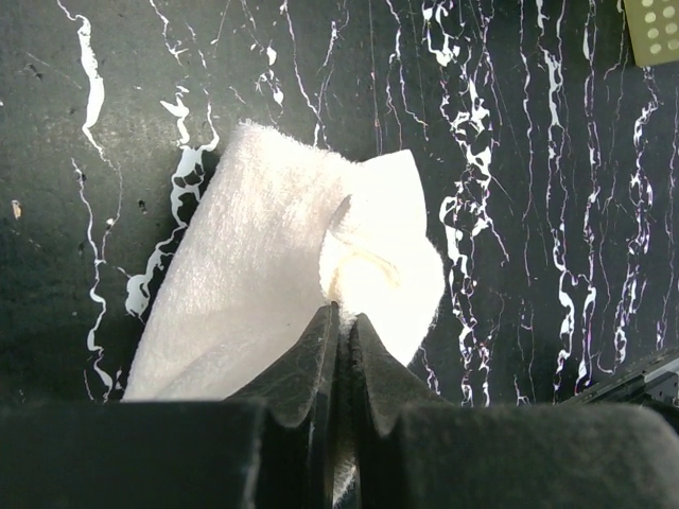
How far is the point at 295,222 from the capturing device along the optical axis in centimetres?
17.1

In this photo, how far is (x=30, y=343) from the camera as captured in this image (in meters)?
0.208

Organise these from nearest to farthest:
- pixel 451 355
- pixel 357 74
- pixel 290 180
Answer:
pixel 290 180 → pixel 357 74 → pixel 451 355

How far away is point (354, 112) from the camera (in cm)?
28.7

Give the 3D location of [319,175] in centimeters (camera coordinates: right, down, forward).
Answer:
(-0.7, -2.9, 17.1)

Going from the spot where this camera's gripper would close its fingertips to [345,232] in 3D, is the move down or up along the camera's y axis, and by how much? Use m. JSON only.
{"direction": "up", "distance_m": 0.027}

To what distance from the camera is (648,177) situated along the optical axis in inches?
19.61

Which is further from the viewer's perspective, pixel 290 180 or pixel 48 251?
pixel 48 251

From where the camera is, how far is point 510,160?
0.371 meters

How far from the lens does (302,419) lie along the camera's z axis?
0.063m

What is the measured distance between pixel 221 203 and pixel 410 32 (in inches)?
7.73

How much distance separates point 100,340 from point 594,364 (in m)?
0.465

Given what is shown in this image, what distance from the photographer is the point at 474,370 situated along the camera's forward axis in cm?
37.1

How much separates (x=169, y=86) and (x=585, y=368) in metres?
0.458

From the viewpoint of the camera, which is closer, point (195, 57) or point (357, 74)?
point (195, 57)

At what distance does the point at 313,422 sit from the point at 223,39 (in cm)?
22.4

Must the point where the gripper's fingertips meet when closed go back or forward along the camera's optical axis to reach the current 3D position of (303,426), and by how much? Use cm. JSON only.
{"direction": "back", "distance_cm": 8.6}

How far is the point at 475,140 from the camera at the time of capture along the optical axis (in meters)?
0.346

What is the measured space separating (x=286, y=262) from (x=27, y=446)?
0.139 metres

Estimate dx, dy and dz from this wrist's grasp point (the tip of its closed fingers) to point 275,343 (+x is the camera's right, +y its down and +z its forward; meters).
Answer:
(-0.024, 0.011, 0.013)

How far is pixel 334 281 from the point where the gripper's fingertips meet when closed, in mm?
18

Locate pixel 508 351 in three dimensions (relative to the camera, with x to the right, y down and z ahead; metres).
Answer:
(0.147, 0.084, 0.392)

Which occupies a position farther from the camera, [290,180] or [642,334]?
[642,334]

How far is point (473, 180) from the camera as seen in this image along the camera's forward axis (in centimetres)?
34.9

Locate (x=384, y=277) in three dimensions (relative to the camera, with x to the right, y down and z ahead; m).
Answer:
(0.014, 0.007, 0.144)

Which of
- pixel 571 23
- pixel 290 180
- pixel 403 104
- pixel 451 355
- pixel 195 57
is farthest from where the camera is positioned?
pixel 571 23

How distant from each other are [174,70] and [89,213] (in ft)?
0.267
